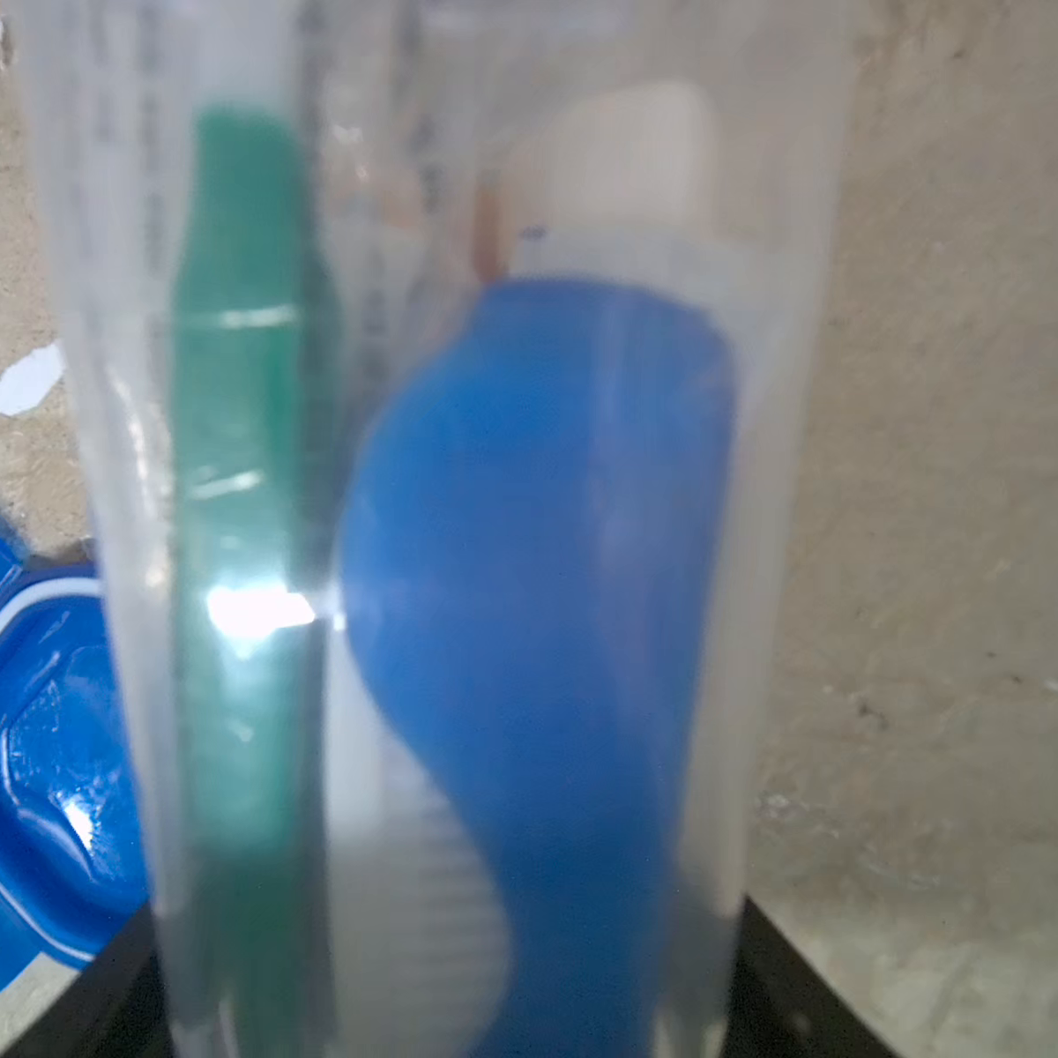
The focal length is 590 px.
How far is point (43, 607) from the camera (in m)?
0.13
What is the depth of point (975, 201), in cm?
9.8
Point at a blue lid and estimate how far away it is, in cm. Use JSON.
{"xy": [26, 758], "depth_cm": 13.7}
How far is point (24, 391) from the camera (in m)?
0.13
